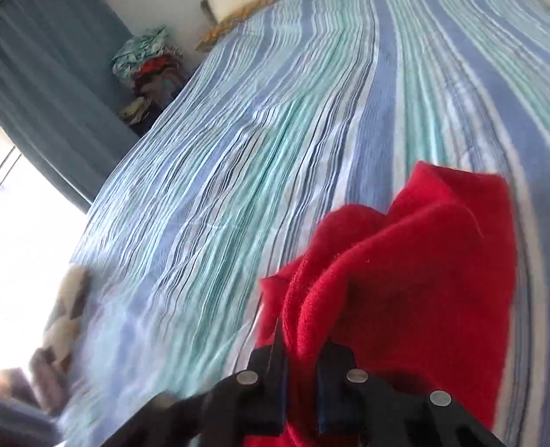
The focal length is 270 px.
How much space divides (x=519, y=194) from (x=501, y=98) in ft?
0.629

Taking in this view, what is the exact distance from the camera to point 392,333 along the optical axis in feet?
0.472

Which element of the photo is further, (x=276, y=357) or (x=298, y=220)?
(x=298, y=220)

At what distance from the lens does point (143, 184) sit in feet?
2.129

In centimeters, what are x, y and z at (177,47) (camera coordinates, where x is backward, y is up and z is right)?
(-170.0, 140.5, -79.6)

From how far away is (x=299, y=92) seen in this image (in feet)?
1.741

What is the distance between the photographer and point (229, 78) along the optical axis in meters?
0.962

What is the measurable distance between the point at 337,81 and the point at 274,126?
0.180 m

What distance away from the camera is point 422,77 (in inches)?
14.53

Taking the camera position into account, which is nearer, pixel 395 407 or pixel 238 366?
pixel 395 407

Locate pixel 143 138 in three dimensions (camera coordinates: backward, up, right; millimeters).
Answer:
(-1051, 387, -585)

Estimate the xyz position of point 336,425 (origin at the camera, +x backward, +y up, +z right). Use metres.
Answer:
(-0.060, -0.057, 0.017)

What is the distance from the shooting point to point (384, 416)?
0.053m

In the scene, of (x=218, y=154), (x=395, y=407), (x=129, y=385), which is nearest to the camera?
(x=395, y=407)

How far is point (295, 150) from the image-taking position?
0.379 metres

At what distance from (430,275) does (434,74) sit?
0.411 m

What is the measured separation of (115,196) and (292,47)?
0.816m

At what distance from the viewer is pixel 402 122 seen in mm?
306

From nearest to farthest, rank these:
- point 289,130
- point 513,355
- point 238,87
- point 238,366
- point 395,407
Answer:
point 395,407 < point 513,355 < point 238,366 < point 289,130 < point 238,87

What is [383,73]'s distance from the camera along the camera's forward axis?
0.448 meters

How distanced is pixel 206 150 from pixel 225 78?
624 mm

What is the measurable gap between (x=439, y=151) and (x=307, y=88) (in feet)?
1.212

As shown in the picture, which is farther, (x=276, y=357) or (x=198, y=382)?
(x=198, y=382)
